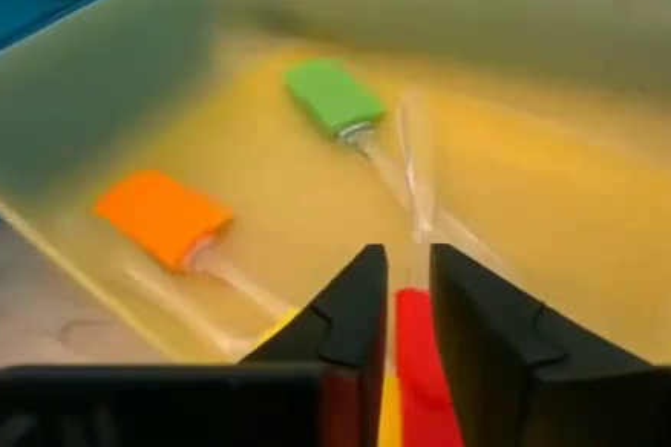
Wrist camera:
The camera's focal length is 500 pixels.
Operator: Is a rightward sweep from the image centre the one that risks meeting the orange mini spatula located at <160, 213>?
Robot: No.
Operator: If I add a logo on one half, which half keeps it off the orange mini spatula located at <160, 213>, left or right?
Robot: Right.
